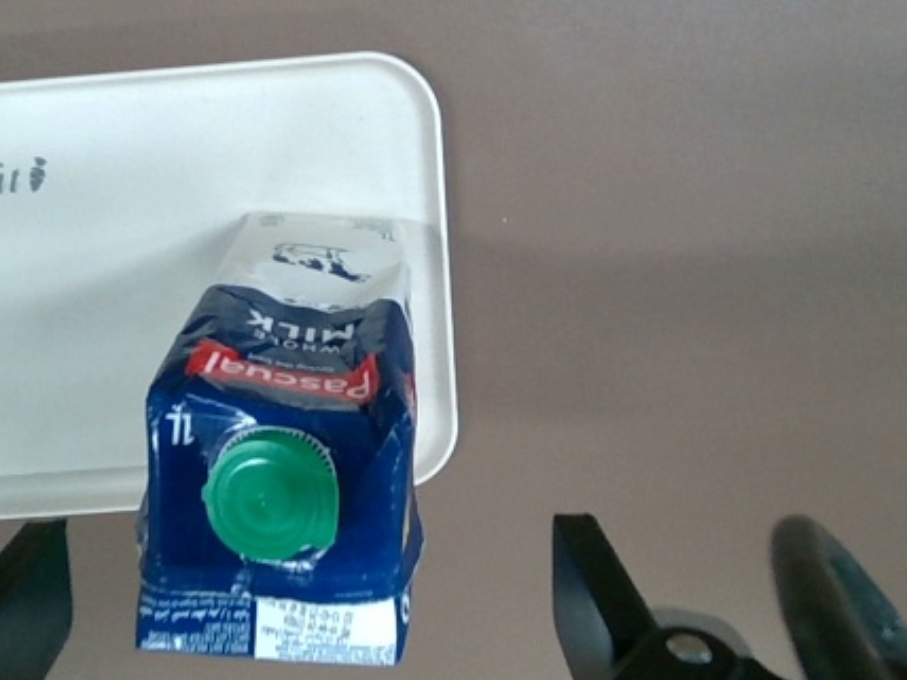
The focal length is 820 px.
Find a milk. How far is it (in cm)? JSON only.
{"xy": [287, 462], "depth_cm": 20.4}
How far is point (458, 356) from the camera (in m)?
0.417
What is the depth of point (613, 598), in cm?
11.8
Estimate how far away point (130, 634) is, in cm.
45.1
